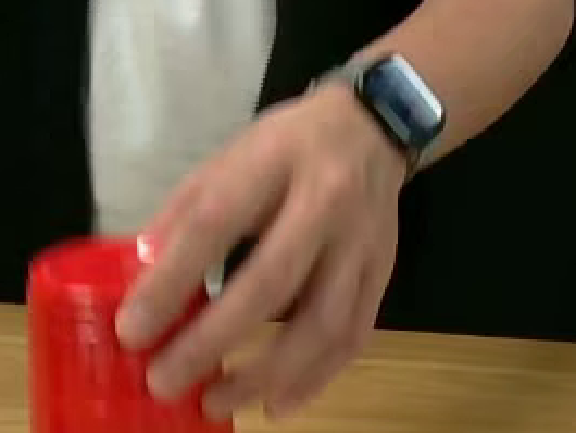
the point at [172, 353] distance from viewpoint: 0.286 metres.
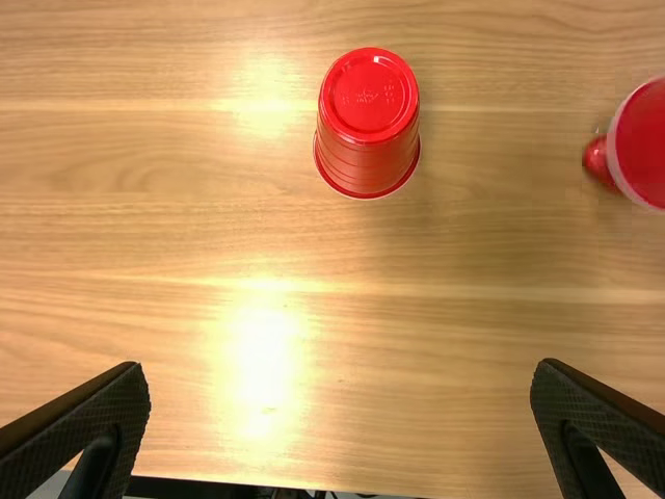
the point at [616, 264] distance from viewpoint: 0.348 metres.
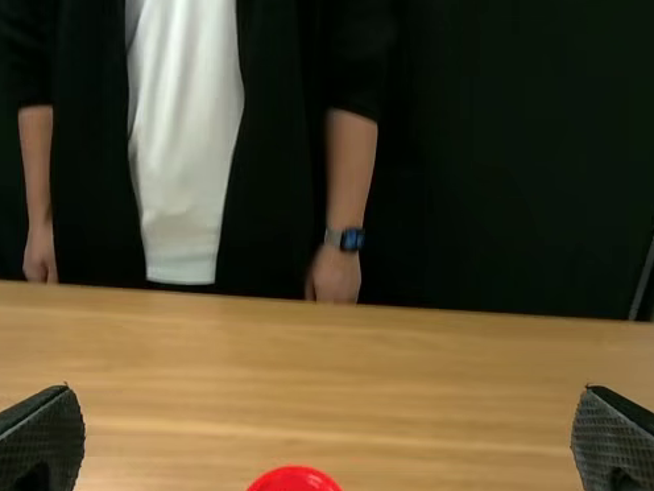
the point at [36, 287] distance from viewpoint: 0.695 metres.
